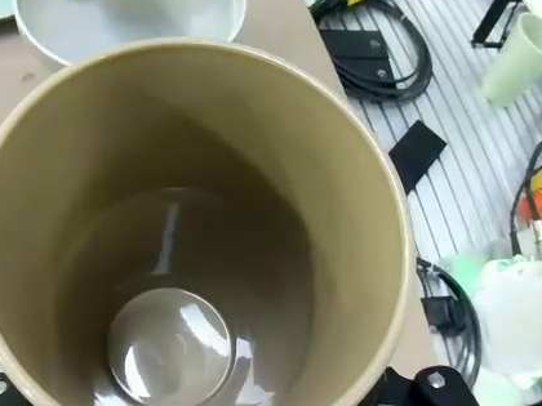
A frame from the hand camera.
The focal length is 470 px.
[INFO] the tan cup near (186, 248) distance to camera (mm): 161
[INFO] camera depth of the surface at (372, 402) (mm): 92
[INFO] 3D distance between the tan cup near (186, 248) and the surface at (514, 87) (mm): 707
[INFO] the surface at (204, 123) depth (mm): 122
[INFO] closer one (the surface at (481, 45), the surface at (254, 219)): surface at (254, 219)
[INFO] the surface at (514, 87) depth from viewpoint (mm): 684
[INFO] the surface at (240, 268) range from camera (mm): 158
